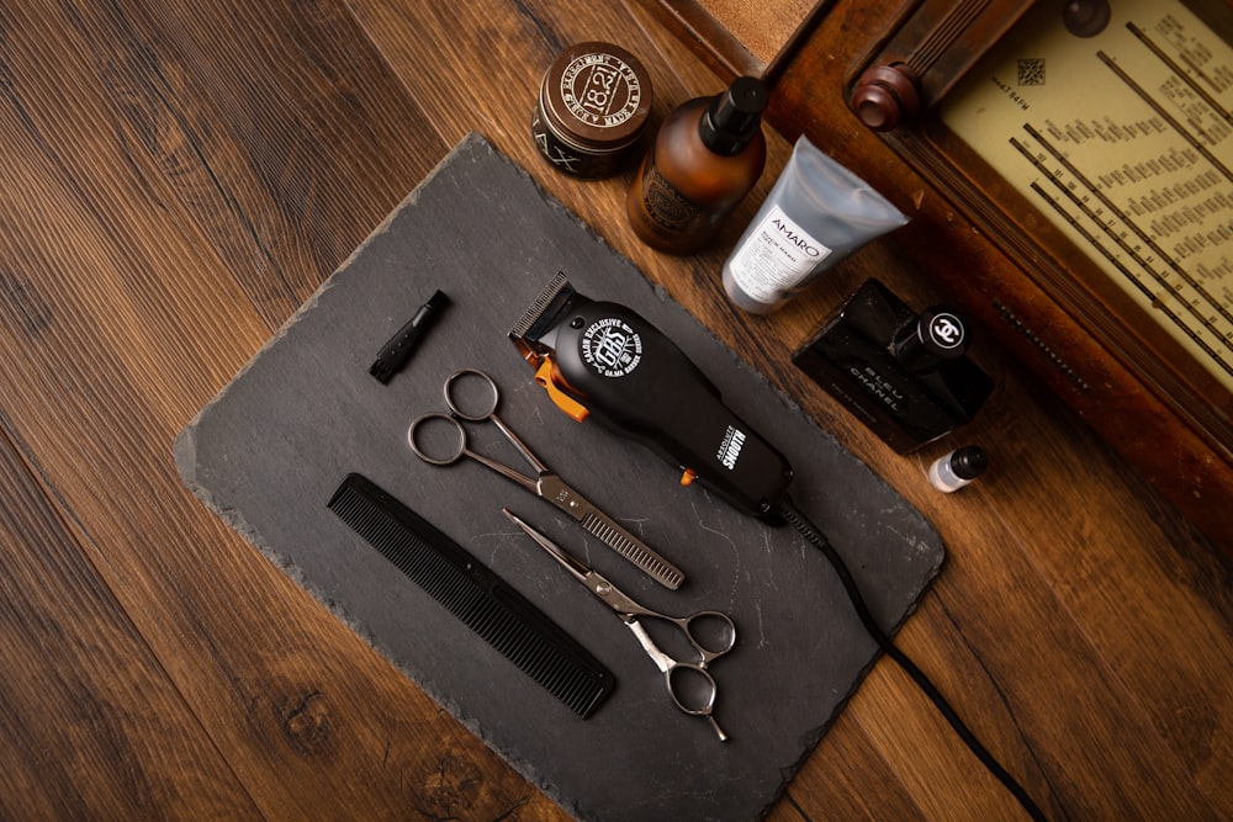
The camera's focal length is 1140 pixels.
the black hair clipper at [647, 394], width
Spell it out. two inches
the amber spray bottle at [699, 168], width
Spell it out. two inches
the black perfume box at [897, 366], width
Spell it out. three inches
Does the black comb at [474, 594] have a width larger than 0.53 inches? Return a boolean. true
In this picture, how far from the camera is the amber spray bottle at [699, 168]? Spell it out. twenty-three inches
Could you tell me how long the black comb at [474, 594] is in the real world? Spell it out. seven inches
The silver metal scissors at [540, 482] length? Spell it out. seven inches
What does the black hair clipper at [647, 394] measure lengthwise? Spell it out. seven inches
